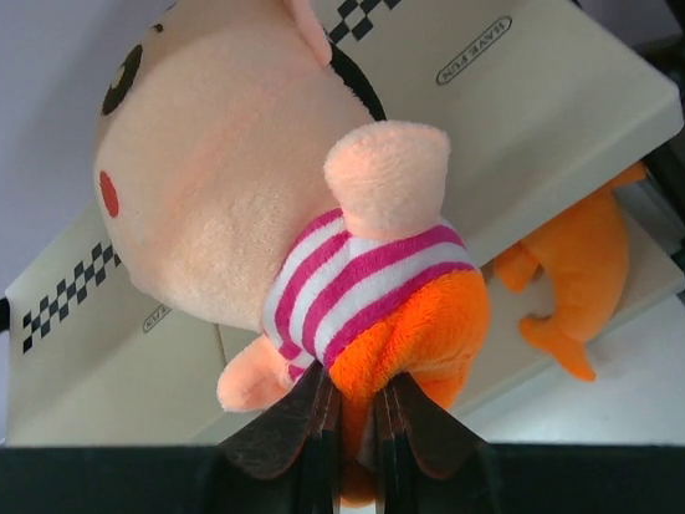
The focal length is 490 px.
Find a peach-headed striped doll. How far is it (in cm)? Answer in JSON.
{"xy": [272, 212], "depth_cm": 12.6}
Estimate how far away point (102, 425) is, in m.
0.30
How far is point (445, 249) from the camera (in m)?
0.12
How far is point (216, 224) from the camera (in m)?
0.13
